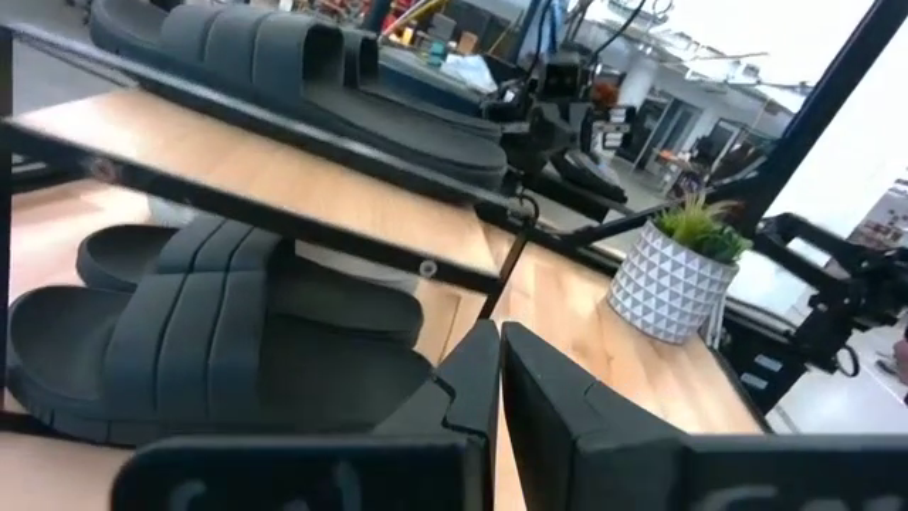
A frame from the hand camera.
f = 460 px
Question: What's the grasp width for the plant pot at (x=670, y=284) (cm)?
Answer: Approximately 11.7 cm.

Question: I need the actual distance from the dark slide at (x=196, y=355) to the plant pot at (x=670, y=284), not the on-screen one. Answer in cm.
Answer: About 52.3 cm apart.

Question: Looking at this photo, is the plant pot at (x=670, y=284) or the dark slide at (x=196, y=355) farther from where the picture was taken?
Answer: That would be the plant pot.

